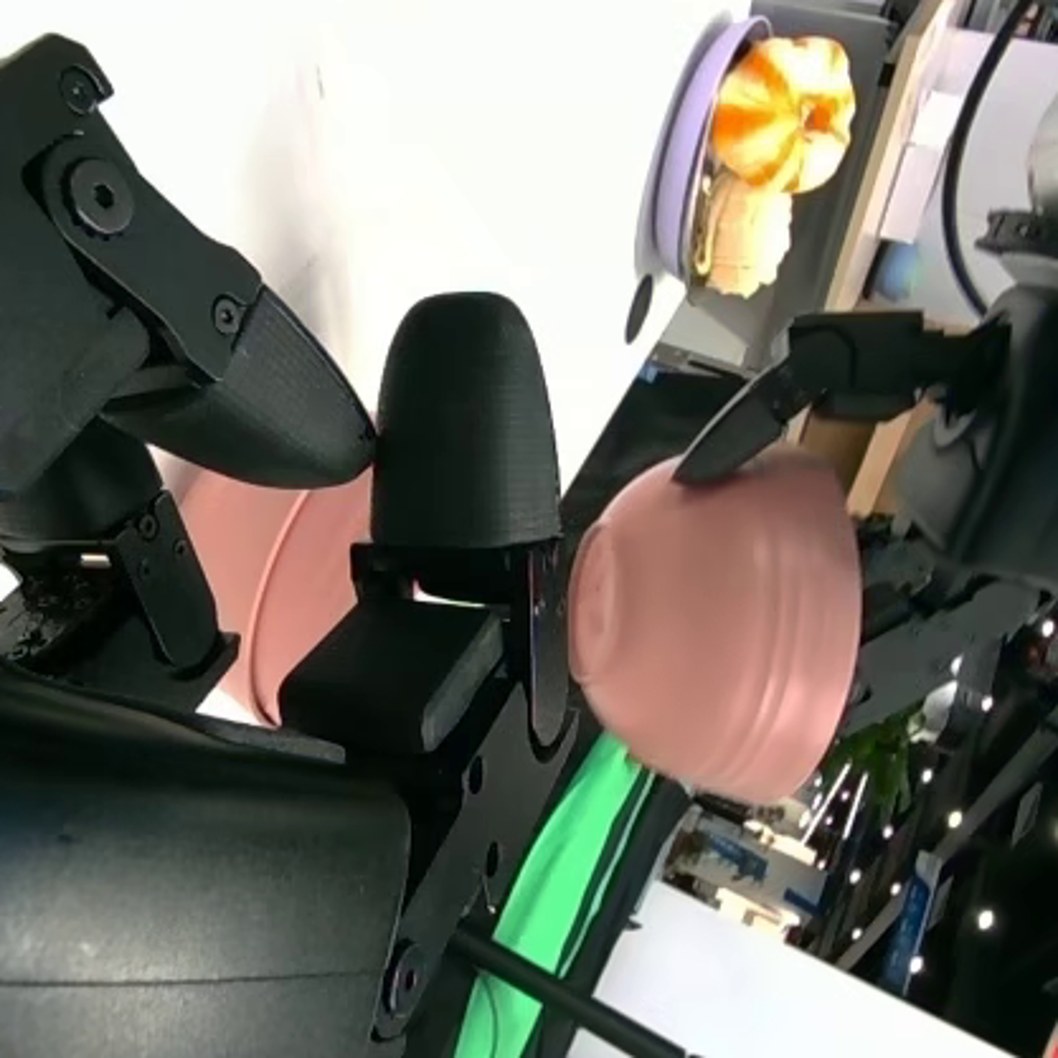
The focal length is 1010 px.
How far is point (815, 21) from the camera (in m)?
1.625
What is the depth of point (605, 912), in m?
1.276
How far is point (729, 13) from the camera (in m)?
0.715
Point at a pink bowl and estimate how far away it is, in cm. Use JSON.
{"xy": [714, 594], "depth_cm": 29.2}
